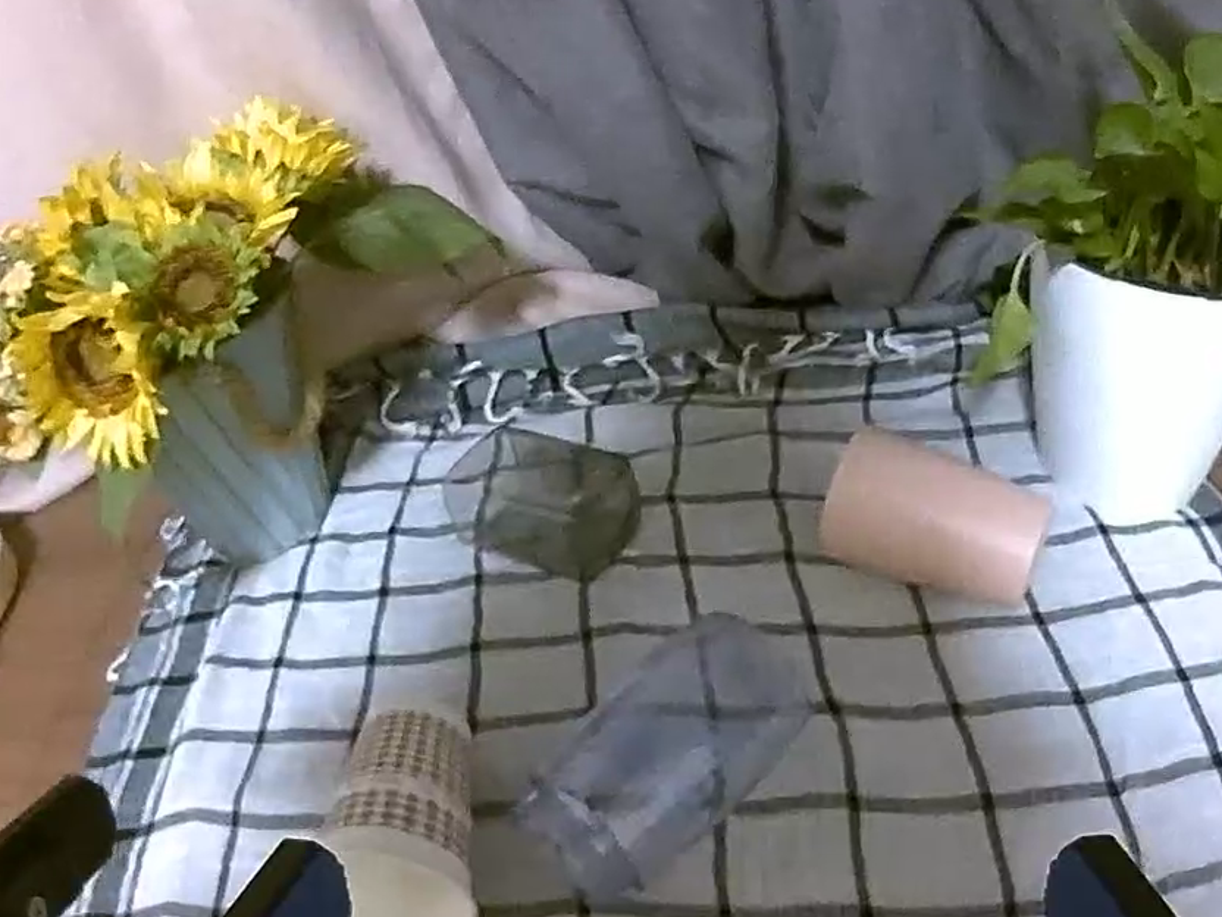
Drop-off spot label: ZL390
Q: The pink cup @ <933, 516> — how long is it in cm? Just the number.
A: 10.7
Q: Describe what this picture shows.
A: Several cups and clear containers lie on a checked cloth, with sunflowers in a grey-blue pot on the left and a leafy green plant in a white pot on the right.
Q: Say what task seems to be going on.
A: Possibly picking up or sorting cups
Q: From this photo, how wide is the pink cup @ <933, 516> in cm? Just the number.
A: 6.8
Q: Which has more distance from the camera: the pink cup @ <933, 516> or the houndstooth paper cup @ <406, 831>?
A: pink cup
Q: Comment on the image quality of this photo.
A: The image is somewhat soft and grainy, with bright patches on the white surfaces.
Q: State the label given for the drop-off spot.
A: ZL390
